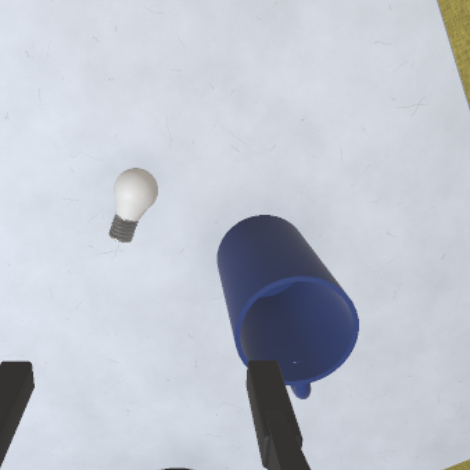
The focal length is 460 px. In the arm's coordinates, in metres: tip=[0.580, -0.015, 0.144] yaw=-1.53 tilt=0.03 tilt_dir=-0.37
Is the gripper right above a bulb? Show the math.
Bulb: pixel (132, 201)
Going straight down, the gripper lands at: (158, 192)
Error right in the picture ≈ -0.016 m
Error up in the picture ≈ 0.002 m
Picture right, in the arm's axes = (cos(yaw), sin(yaw)) = (cos(-1.53), sin(-1.53)) = (0.041, -0.999)
Picture up, in the arm's axes = (-sin(yaw), cos(yaw)) = (0.999, 0.041)
Move = error right × picture right + error up × picture up = -0.016 × (0.041, -0.999) + 0.002 × (0.999, 0.041) = (0.001, 0.016) m
New position = tip + move = (0.580, -0.015) + (0.001, 0.016) = (0.581, 0.001) m
Length of the move = √(0.001² + 0.016²) = 0.016 m
Lined up (within 0.02 m)? 0.016 < 0.02, so yes
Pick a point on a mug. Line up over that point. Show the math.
Mug: pixel (287, 311)
Going straight down, the gripper lands at: (158, 192)
Error right in the picture ≈ 0.090 m
Error up in the picture ≈ -0.076 m
Picture right, in the arm's axes = (cos(yaw), sin(yaw)) = (cos(-1.53), sin(-1.53)) = (0.041, -0.999)
Picture up, in the arm's axes = (-sin(yaw), cos(yaw)) = (0.999, 0.041)
Move = error right × picture right + error up × picture up = 0.090 × (0.041, -0.999) + (-0.076) × (0.999, 0.041) = (-0.072, -0.093) m
New position = tip + move = (0.580, -0.015) + (-0.072, -0.093) = (0.508, -0.108) m
Length of the move = √((-0.072)² + (-0.093)²) = 0.118 m
Lined up before the move (within 0.02 m)? 0.118 ≥ 0.02, so no
